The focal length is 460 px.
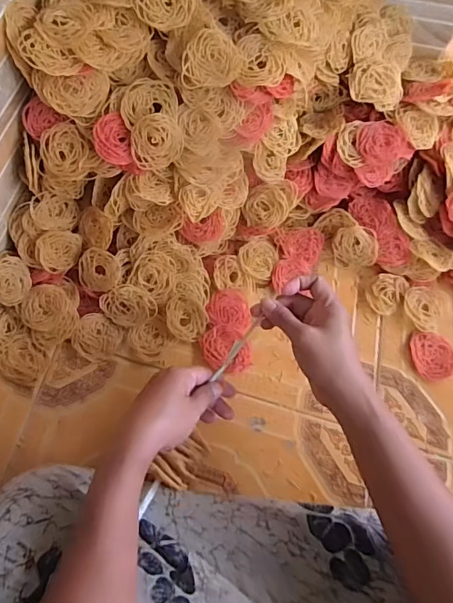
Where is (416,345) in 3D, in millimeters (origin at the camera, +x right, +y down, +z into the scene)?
(229, 44, 643)

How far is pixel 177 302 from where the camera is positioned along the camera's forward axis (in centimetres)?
59.9

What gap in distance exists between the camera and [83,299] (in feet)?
1.916

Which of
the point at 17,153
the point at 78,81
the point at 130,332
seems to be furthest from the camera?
the point at 130,332

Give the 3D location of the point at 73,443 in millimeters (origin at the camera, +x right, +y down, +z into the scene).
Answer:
(-191, 164, 555)

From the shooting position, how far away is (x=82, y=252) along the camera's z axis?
570mm

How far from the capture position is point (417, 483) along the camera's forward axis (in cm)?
42.3

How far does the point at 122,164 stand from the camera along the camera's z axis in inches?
19.17

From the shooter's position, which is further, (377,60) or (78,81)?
(377,60)

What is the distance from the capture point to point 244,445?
22.47 inches

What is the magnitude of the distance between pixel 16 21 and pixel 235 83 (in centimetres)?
24.1

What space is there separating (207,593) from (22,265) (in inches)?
15.61

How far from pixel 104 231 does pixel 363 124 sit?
0.370 metres

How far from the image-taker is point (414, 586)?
41.4 cm

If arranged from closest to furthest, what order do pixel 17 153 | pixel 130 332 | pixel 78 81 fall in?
pixel 78 81
pixel 17 153
pixel 130 332

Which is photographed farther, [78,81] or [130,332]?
[130,332]

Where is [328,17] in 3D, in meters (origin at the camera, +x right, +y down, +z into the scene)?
(0.118, -0.344, 0.527)

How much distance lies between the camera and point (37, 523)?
0.408 metres

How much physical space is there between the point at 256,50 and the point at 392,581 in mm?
512

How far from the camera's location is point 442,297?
2.181 ft

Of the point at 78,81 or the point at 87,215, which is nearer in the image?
the point at 78,81

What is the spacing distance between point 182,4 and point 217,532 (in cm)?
53.1

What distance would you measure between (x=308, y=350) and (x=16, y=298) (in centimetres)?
36.6
